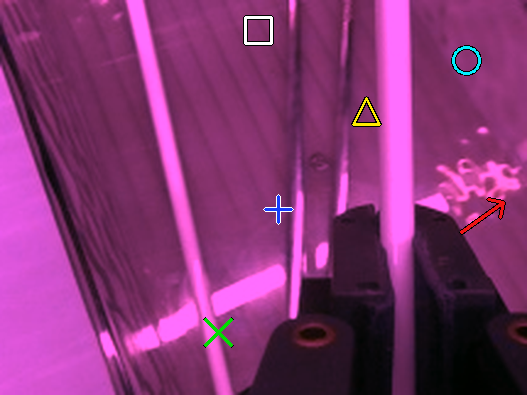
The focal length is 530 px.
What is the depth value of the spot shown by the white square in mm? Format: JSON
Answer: {"value_mm": 229}
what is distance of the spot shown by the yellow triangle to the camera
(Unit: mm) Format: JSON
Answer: {"value_mm": 213}
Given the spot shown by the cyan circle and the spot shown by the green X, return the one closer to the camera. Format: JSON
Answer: {"value": "spot shown by the green X"}
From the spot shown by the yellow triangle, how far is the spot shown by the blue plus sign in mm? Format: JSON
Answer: {"value_mm": 56}
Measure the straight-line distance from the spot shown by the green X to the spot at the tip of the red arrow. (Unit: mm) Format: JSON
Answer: {"value_mm": 118}
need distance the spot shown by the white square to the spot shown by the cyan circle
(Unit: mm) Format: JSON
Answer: {"value_mm": 88}
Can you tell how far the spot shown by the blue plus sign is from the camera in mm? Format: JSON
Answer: {"value_mm": 198}
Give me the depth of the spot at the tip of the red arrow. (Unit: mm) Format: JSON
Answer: {"value_mm": 197}
